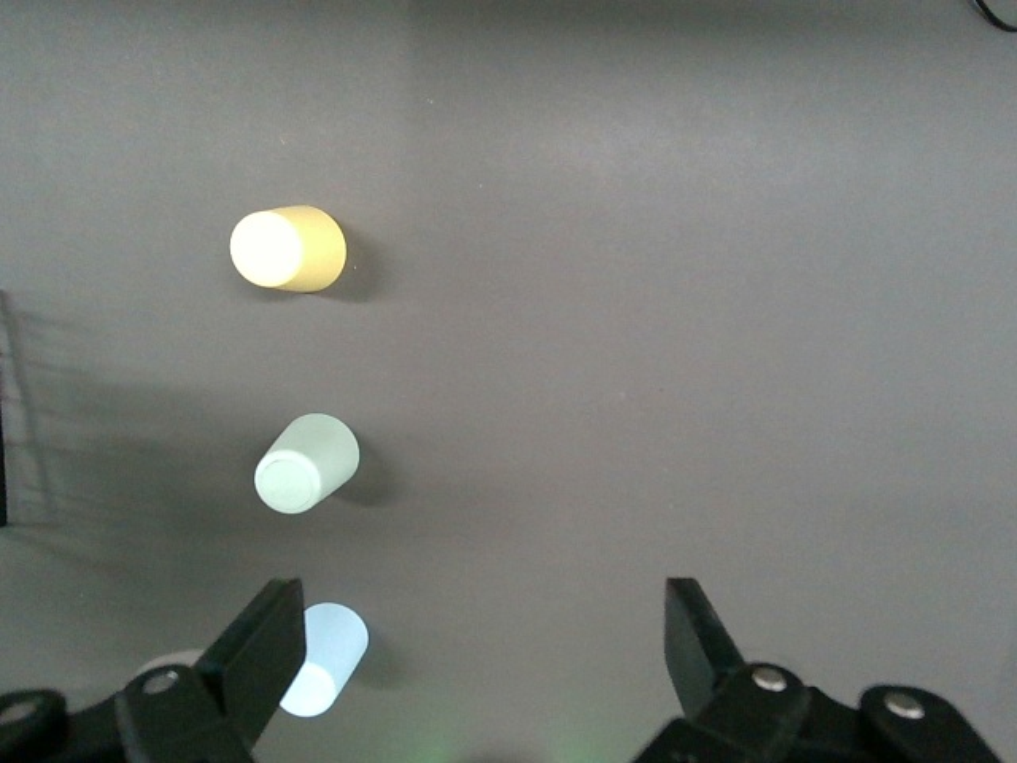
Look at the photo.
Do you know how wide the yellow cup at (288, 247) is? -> about 6.6 cm
